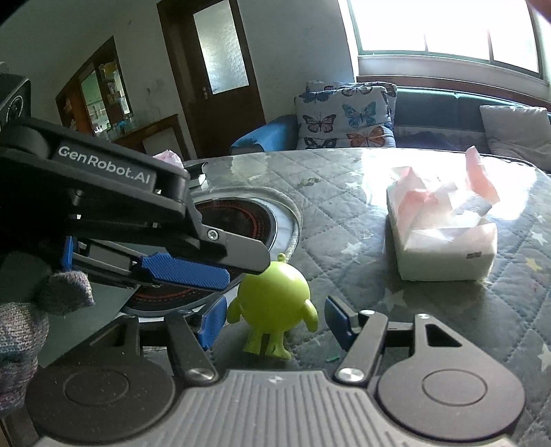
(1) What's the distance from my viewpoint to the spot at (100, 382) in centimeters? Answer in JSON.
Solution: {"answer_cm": 4.4}
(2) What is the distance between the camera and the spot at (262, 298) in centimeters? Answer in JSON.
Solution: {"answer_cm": 15.6}
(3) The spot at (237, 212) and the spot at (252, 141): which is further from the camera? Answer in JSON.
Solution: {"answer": "spot at (252, 141)"}
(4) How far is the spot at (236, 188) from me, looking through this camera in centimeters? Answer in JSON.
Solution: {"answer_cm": 42.7}
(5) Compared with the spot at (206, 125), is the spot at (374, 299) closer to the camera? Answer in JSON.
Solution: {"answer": true}
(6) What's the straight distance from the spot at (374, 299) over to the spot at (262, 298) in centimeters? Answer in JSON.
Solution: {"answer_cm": 9.1}
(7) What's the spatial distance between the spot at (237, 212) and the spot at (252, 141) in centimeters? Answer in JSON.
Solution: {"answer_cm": 105.9}
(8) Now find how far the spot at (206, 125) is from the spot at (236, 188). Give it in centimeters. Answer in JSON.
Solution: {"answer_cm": 243.3}
